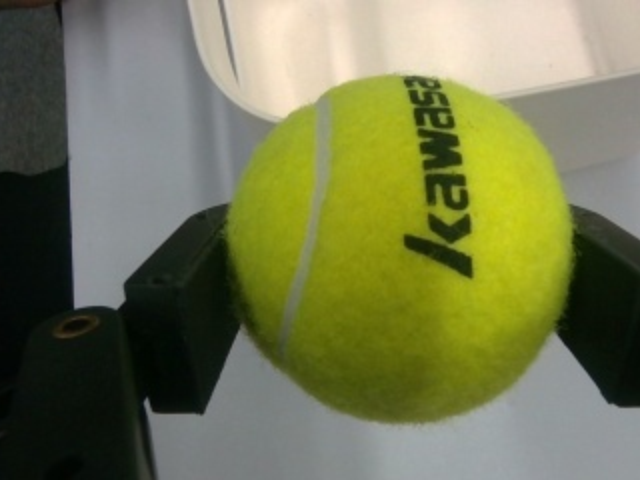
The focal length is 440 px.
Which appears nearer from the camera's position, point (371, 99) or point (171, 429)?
point (371, 99)

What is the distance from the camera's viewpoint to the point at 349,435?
251mm

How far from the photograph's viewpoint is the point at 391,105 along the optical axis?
76mm

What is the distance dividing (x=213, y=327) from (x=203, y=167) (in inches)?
8.90

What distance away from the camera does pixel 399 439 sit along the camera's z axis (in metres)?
0.248

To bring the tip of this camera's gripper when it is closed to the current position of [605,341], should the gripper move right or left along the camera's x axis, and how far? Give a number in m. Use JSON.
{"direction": "right", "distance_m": 0.034}

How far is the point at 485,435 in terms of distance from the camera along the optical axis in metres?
0.245

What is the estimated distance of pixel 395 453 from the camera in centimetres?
24.7

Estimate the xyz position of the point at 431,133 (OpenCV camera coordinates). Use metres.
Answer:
(0.019, -0.018, 0.072)

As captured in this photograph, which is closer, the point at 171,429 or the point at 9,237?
the point at 171,429

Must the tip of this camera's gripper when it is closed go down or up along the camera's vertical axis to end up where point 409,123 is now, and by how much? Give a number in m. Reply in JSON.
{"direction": "up", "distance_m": 0.026}

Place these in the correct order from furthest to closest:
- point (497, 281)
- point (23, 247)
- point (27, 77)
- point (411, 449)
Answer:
1. point (27, 77)
2. point (23, 247)
3. point (411, 449)
4. point (497, 281)

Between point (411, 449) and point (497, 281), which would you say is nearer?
point (497, 281)

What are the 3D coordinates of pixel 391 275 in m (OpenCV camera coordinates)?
(0.011, 0.005, 0.065)

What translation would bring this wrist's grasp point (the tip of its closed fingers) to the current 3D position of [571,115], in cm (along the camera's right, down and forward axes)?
(7.7, -5.5, 4.7)

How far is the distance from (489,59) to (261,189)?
0.276m

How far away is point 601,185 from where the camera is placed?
10.60 inches

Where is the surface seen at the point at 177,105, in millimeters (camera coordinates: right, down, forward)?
(-96, -92, 304)

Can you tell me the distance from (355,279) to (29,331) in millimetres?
404

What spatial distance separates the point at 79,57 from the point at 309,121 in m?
0.310

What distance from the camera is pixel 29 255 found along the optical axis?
15.39 inches

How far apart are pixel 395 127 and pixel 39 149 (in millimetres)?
1214

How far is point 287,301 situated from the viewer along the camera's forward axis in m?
0.072

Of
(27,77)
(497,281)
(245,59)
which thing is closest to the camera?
(497,281)

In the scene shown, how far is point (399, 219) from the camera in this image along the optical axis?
6.6cm

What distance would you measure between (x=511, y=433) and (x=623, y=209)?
0.160 meters

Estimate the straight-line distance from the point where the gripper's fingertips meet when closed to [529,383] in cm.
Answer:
19.0
